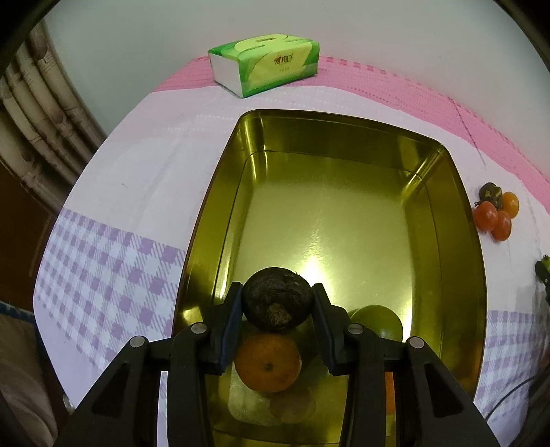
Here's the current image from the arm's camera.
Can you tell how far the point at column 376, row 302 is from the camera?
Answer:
About 12.6 cm.
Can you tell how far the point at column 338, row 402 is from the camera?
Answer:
About 10.0 cm.
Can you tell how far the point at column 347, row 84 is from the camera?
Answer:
About 24.1 cm.
